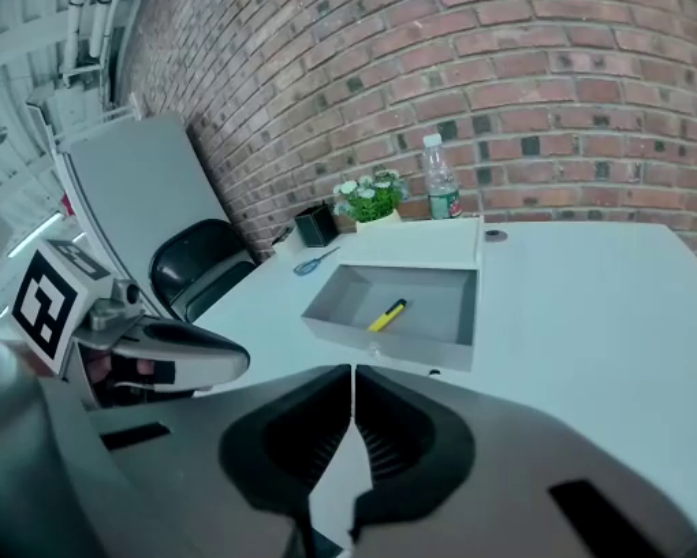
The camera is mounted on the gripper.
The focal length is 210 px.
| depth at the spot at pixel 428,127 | 0.385 metres |
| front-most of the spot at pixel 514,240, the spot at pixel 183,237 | The spot at pixel 514,240 |
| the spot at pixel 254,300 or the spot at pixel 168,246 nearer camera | The spot at pixel 254,300 |
